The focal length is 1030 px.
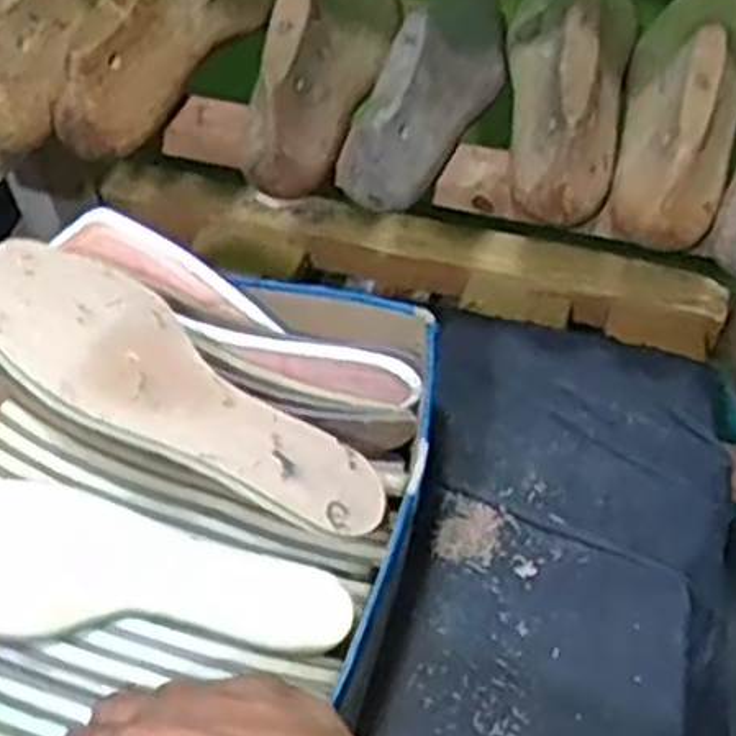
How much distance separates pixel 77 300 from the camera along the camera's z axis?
53.7cm

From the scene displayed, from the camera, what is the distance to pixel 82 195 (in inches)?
37.32

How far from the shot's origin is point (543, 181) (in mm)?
560

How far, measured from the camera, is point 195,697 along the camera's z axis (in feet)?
1.443

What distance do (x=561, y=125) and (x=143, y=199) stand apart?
0.485 metres

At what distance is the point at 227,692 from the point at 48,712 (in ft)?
0.409

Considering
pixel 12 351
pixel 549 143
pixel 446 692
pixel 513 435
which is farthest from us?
pixel 513 435

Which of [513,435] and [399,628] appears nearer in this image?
[399,628]

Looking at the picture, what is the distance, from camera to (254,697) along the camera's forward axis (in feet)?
1.447

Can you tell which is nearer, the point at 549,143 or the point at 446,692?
the point at 549,143

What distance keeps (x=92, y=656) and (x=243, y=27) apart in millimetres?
407

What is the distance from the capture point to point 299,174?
0.592 metres

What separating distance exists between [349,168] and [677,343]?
391 mm

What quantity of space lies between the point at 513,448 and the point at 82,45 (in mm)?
400

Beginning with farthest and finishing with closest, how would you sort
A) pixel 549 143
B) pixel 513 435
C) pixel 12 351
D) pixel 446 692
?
pixel 513 435, pixel 446 692, pixel 549 143, pixel 12 351

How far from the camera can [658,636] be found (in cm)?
66.1

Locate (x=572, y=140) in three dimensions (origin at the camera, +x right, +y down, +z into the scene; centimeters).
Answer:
(10.9, -12.1, 54.5)

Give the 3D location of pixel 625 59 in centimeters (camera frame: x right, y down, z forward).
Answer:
(15.9, -19.0, 63.2)

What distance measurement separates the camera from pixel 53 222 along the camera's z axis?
0.869 meters

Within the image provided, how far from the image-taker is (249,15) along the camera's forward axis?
679 millimetres

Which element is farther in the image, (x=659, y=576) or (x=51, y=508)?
(x=659, y=576)

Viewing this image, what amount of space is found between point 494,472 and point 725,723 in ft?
1.160

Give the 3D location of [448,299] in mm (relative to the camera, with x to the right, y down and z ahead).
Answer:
(69, -59, 883)
